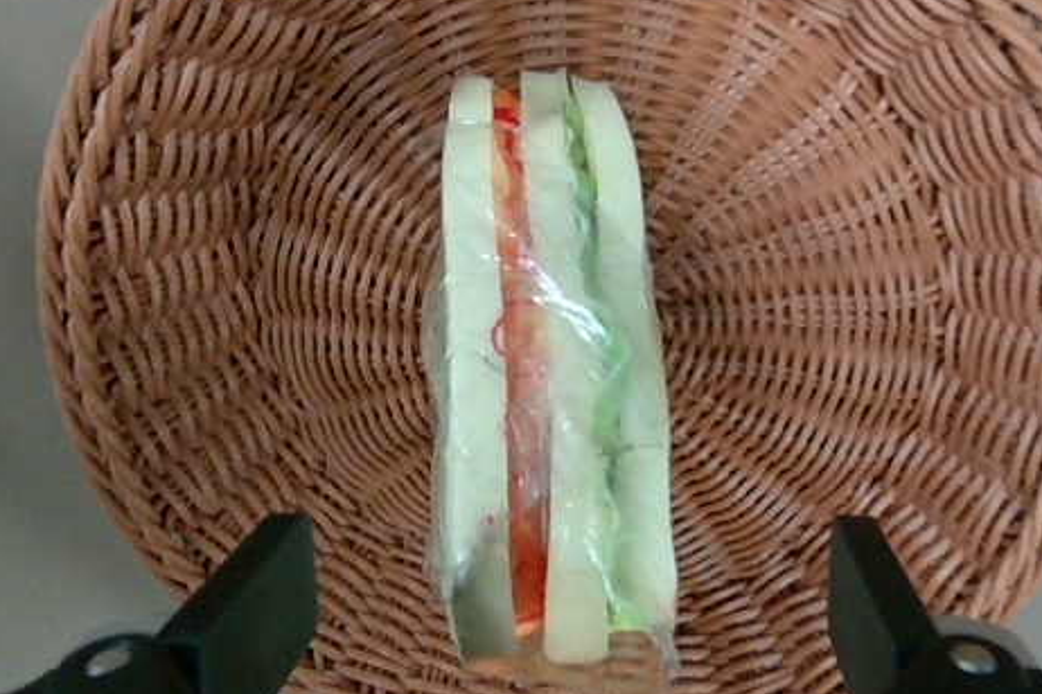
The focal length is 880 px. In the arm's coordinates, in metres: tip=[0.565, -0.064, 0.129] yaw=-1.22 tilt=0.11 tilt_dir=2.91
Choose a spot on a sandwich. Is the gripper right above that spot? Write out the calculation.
Sandwich: pixel (544, 417)
Going straight down, the gripper lands at: (588, 487)
Offset right in the image ≈ -0.011 m
Offset up in the image ≈ 0.010 m
Image right, in the arm's axes = (cos(yaw), sin(yaw)) = (cos(-1.22), sin(-1.22)) = (0.344, -0.939)
Image up, in the arm's axes = (-sin(yaw), cos(yaw)) = (0.939, 0.344)
Move = offset right × image right + offset up × image up = -0.011 × (0.344, -0.939) + 0.010 × (0.939, 0.344) = (0.006, 0.014) m
Target = tip + move = (0.565, -0.064) + (0.006, 0.014) = (0.571, -0.050) m
Length of the move = √(0.006² + 0.014²) = 0.015 m
Lined up (within 0.02 m)? 0.015 < 0.02, so yes
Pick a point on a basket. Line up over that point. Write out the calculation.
Basket: pixel (887, 147)
Going straight down, the gripper lands at: (588, 487)
Offset right in the image ≈ 0.078 m
Offset up in the image ≈ 0.054 m
Image right, in the arm's axes = (cos(yaw), sin(yaw)) = (cos(-1.22), sin(-1.22)) = (0.344, -0.939)
Image up, in the arm's axes = (-sin(yaw), cos(yaw)) = (0.939, 0.344)
Move = offset right × image right + offset up × image up = 0.078 × (0.344, -0.939) + 0.054 × (0.939, 0.344) = (0.078, -0.055) m
Target = tip + move = (0.565, -0.064) + (0.078, -0.055) = (0.643, -0.119) m
Length of the move = √(0.078² + (-0.055)²) = 0.095 m
Lined up before moving (within 0.02 m)? 0.095 ≥ 0.02, so no
